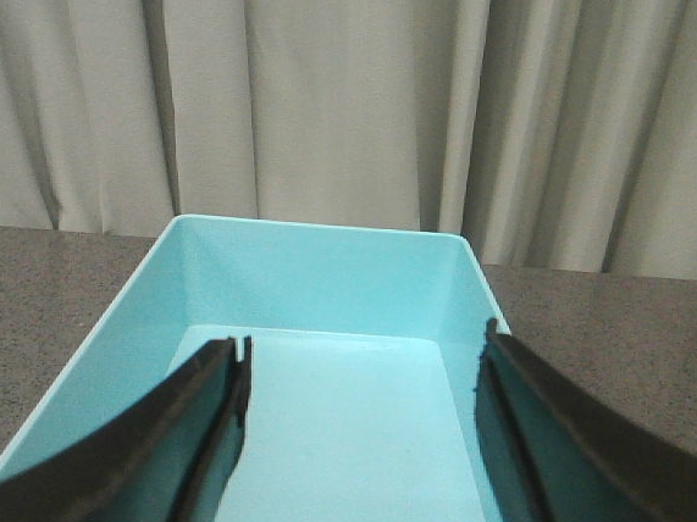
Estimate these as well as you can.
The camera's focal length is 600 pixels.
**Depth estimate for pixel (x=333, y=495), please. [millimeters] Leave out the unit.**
371

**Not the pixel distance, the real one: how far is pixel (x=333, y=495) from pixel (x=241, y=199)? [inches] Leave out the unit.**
15

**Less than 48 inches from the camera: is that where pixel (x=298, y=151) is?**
Yes.

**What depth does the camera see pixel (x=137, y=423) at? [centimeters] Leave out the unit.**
8

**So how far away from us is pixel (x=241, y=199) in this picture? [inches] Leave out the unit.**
26

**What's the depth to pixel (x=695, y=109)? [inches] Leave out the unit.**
25

